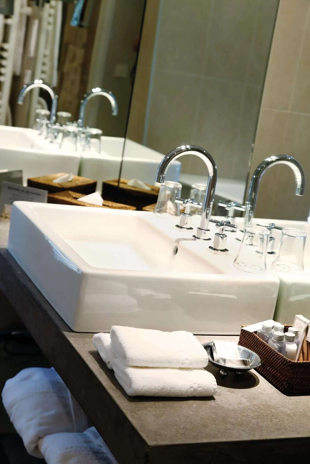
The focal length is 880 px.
the stack of folded towels near (156,362) camera range:
1.35 m
measured depth of the clear glass tumbler near (253,250):
1.70 m
Euclidean the stack of folded towels near (156,362)–the chrome soap dish near (232,363):
0.15 m
